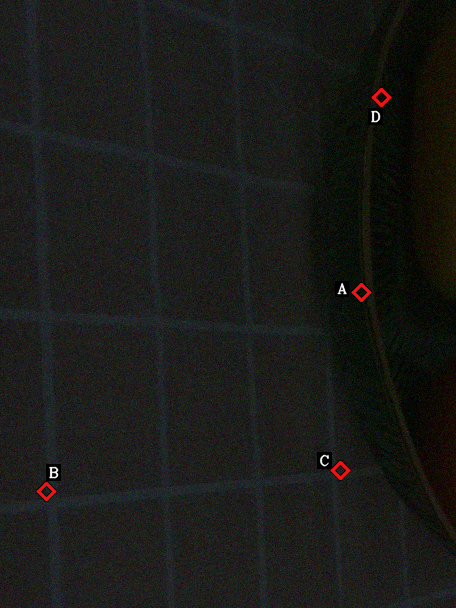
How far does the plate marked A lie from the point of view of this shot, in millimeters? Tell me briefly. Close to 317mm.
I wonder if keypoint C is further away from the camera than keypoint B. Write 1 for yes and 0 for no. 1
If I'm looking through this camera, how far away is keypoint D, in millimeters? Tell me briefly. Keypoint D sits about 393mm away.
